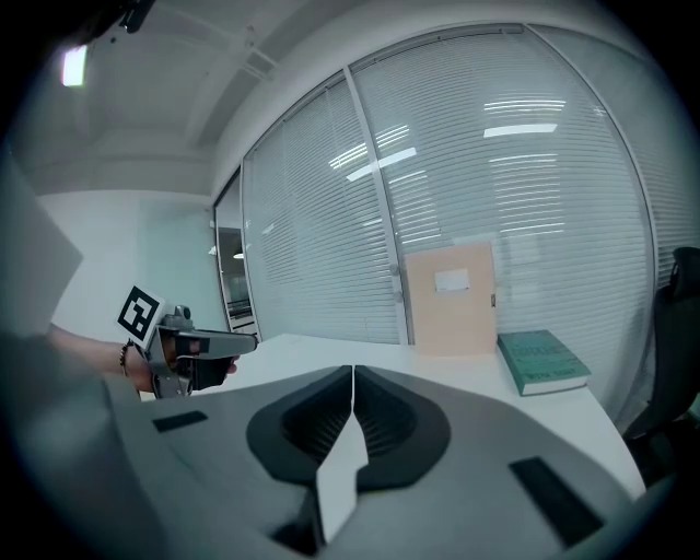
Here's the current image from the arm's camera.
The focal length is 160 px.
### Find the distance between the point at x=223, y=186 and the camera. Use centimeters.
135.1 cm

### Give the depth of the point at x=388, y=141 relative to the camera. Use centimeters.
52.9 cm

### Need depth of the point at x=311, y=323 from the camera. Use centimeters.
83.7 cm

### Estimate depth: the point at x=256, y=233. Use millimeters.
1045 mm

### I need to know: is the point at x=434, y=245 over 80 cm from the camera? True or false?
False

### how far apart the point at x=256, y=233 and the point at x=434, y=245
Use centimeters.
110.9 cm

